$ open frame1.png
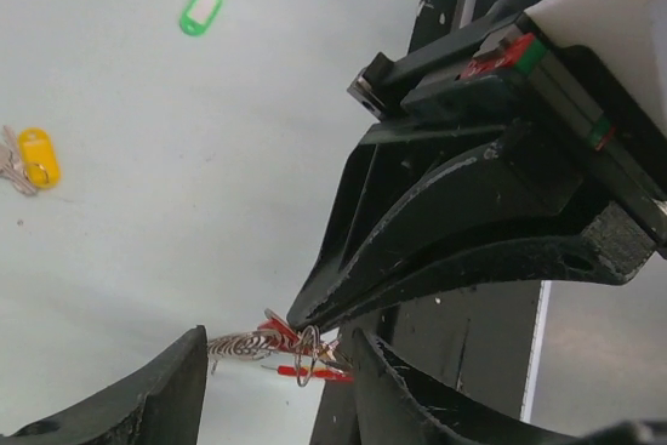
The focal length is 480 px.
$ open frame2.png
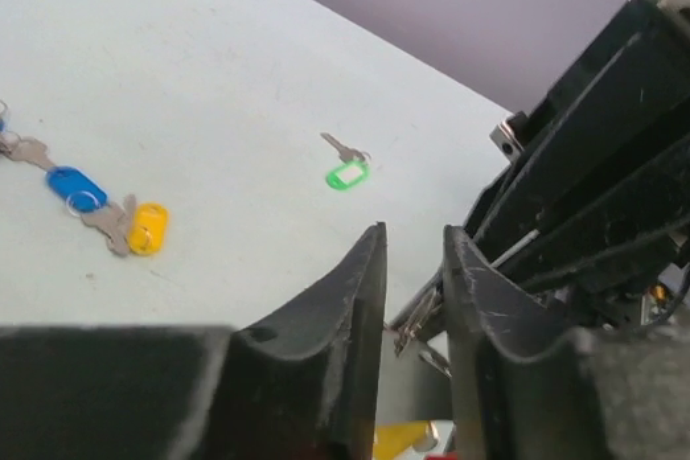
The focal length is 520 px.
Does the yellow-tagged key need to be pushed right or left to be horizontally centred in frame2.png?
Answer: Right
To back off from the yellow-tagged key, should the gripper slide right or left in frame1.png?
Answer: Right
